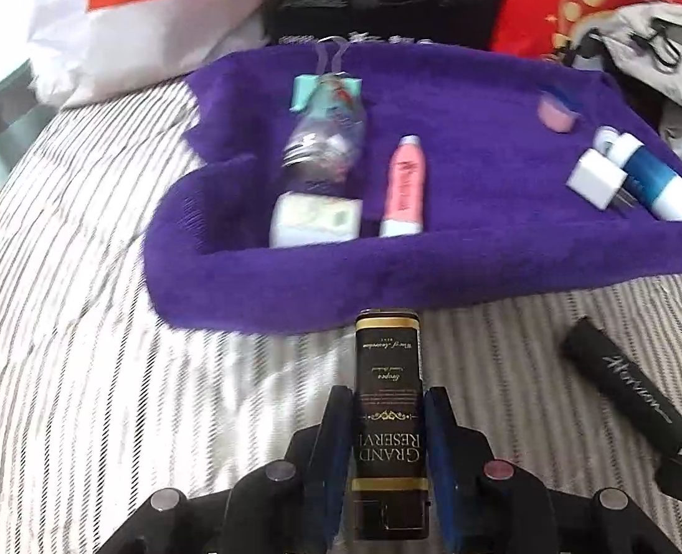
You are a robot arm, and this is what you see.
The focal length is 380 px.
- What distance is there between the purple towel seen at (456,267) and the white jar seen at (316,221)? Round it. Tell me briefly.
- Estimated: 0.05 m.
- farther from camera: the pink tube seen at (406,187) than the purple towel seen at (456,267)? Reply YES or NO.
- YES
- Say the depth of the white charger seen at (599,177). Round it. Tell me briefly.
- 0.18 m.
- Which is farther away in this picture, the white jar seen at (316,221) or the teal binder clip seen at (328,84)? Tell me briefly.
- That would be the teal binder clip.
- What is the distance between the camera and the point at (121,298)? Round it. Tell me briefly.
- Roughly 0.16 m.
- Does the small pink cap seen at (558,109) fall at a range of less than 0.4 m from the camera? Reply YES or NO.
- YES
- Estimate the camera's range to the point at (259,340). Round it. Tell me briefly.
- 0.15 m from the camera.
